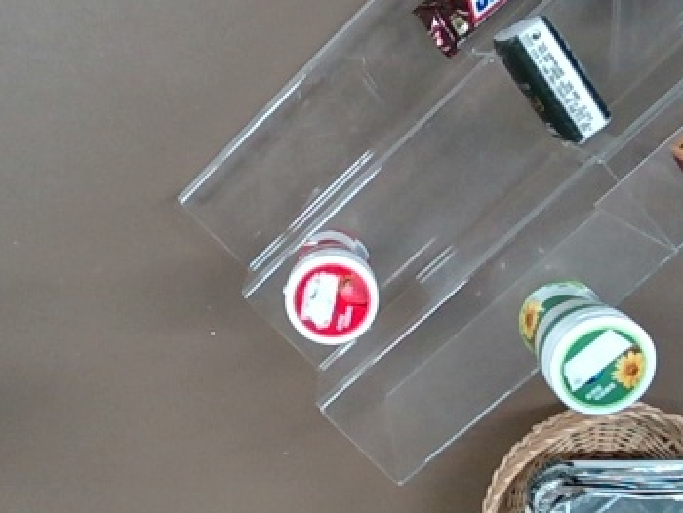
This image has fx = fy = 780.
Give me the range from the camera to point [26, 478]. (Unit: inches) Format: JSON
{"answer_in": 24.9}
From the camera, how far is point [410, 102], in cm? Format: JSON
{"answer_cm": 56.6}
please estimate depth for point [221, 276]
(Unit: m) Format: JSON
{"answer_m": 0.594}
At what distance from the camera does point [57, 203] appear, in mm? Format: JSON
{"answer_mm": 581}
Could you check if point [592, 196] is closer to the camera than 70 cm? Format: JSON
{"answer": true}
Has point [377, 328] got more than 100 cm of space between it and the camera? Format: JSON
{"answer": false}
